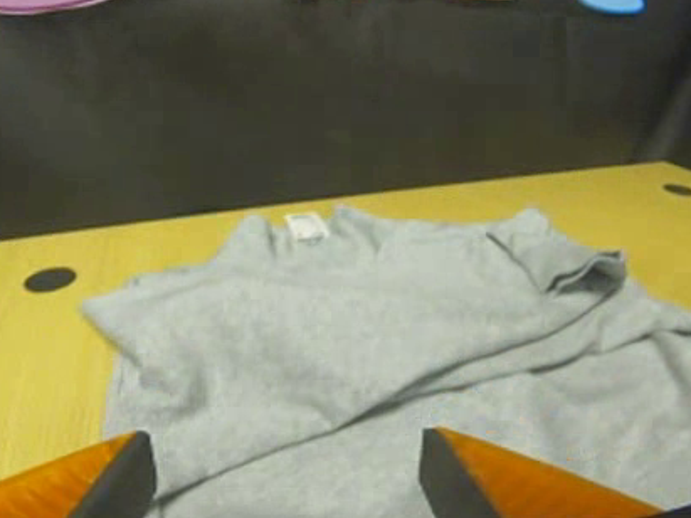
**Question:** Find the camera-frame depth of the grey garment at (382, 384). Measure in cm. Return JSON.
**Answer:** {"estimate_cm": 31.9}

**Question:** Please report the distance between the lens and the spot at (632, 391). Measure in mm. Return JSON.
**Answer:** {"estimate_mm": 311}

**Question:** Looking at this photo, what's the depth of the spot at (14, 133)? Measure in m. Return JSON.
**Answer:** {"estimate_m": 0.566}

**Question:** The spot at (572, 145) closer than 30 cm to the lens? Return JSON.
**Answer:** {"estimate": false}

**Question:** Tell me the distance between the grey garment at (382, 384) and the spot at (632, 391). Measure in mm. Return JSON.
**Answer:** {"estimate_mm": 170}

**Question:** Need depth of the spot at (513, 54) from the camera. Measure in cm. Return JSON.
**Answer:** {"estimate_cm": 67.1}

